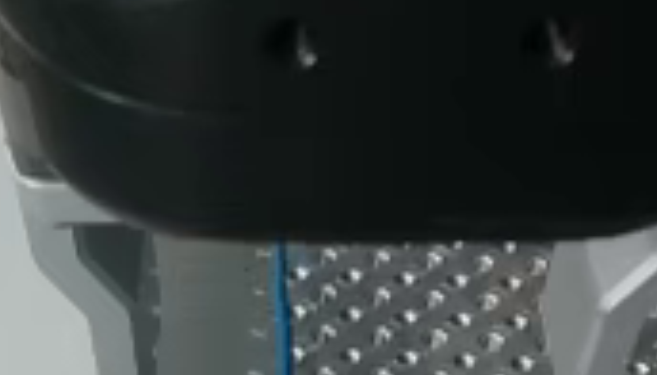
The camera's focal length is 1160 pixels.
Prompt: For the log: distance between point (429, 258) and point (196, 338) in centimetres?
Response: approximately 10 cm

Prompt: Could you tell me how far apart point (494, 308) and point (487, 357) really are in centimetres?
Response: approximately 3 cm

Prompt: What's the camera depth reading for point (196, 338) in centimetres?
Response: approximately 41 cm

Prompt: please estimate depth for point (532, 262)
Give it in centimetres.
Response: approximately 45 cm

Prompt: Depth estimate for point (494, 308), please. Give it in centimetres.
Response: approximately 43 cm

